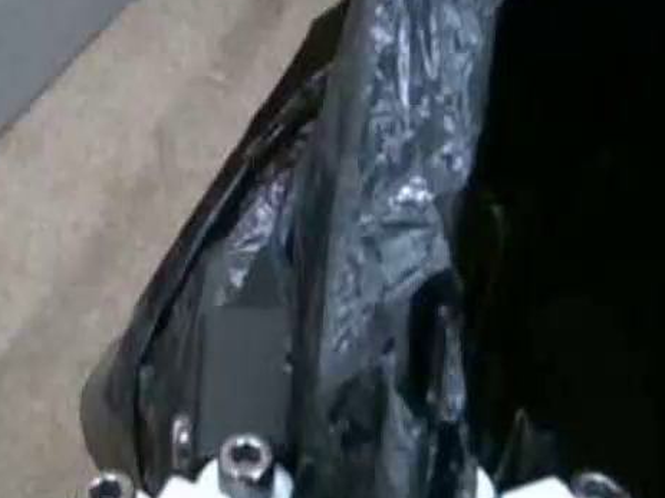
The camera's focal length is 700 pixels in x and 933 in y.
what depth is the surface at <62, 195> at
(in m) ~0.662 meters.
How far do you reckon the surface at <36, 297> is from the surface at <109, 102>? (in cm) ~23.2 centimeters.
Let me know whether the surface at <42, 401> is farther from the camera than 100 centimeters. No.
